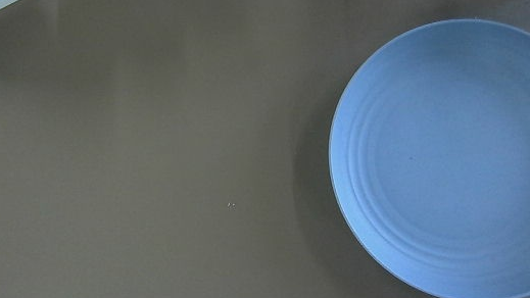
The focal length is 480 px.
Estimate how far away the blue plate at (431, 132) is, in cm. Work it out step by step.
Real size ≈ 21.6 cm
Opposite edges: (429, 25), (429, 293)
Size in the image = 293 − 25 = 268 px
Depth = focal length × real size ÷ size in the image = 480 × 21.6 ÷ 268 = 38.7 cm
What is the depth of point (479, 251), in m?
0.390
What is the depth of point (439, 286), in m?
0.379
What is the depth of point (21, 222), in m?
0.414
